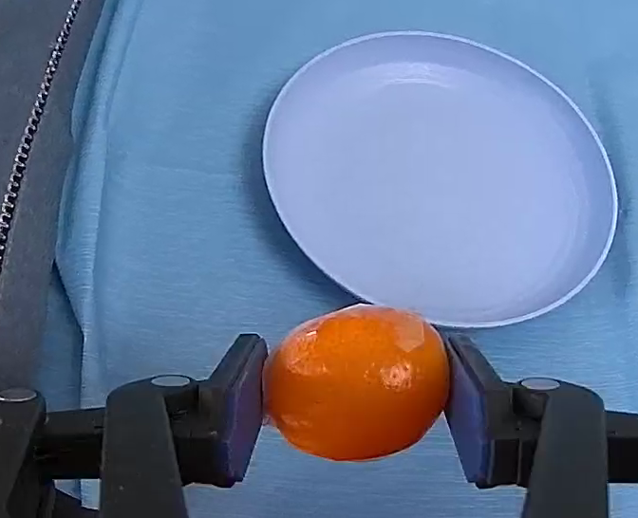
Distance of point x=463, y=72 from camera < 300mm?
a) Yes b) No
b) No
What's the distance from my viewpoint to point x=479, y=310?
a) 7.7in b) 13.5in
b) 13.5in
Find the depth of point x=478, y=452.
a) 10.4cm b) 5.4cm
a) 10.4cm
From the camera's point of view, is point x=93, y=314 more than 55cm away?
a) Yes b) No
b) No
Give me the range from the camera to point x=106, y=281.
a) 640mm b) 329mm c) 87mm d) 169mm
b) 329mm
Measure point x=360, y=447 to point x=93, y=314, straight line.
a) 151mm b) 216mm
b) 216mm
